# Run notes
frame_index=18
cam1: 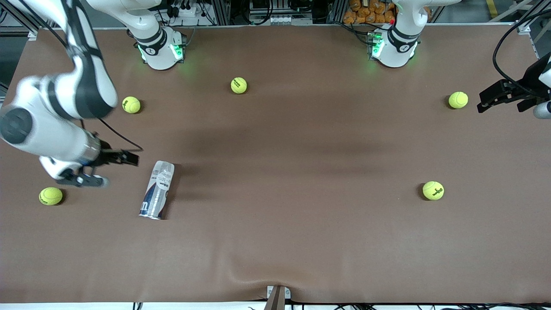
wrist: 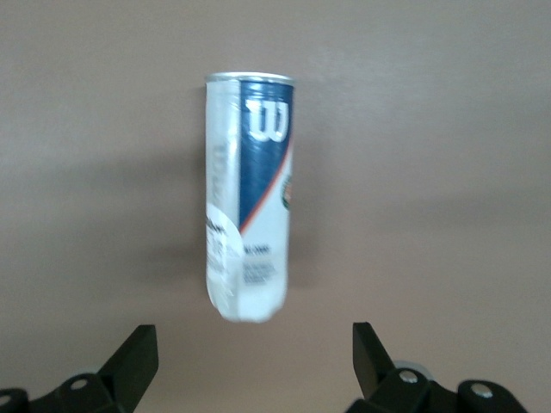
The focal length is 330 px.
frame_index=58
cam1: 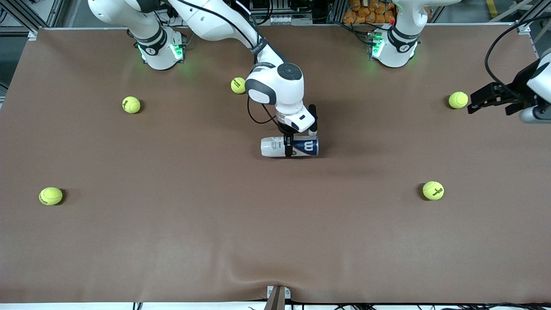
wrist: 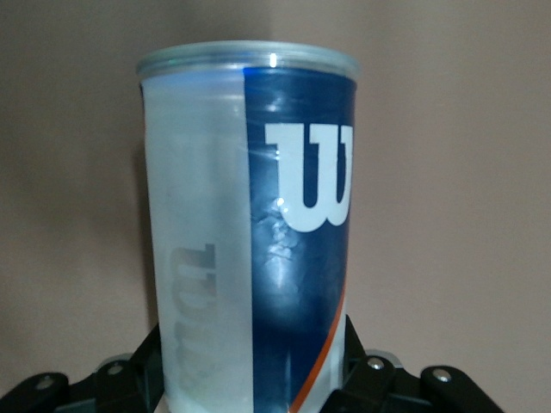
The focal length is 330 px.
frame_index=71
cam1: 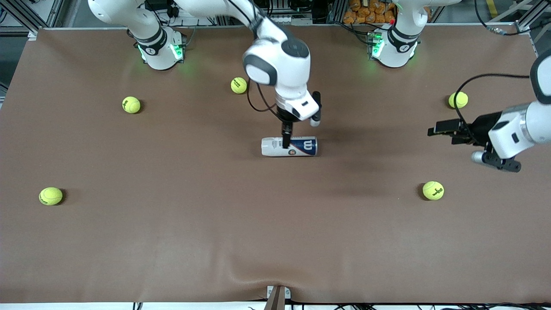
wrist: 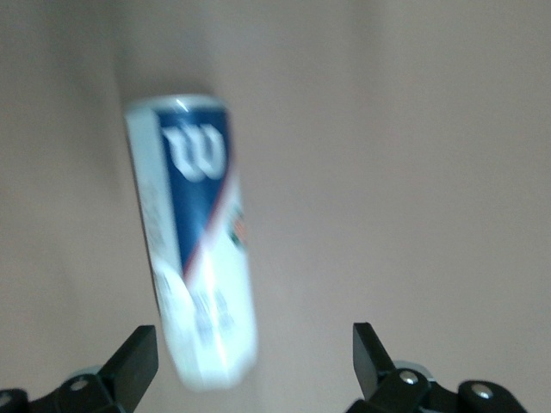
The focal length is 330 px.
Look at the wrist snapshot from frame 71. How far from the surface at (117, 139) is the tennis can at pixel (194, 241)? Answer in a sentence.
Measured in 3D, the distance from the tennis can at pixel (194, 241) to the surface at (117, 139) is 11.7 centimetres.
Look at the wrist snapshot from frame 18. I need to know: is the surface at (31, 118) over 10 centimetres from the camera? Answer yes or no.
yes
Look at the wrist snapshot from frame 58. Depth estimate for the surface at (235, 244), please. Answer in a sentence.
The surface at (235, 244) is at a depth of 10.3 centimetres.
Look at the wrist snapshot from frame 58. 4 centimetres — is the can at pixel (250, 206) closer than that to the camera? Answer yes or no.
no
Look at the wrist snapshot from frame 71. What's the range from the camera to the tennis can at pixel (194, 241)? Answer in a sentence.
The tennis can at pixel (194, 241) has a depth from the camera of 24.2 centimetres.
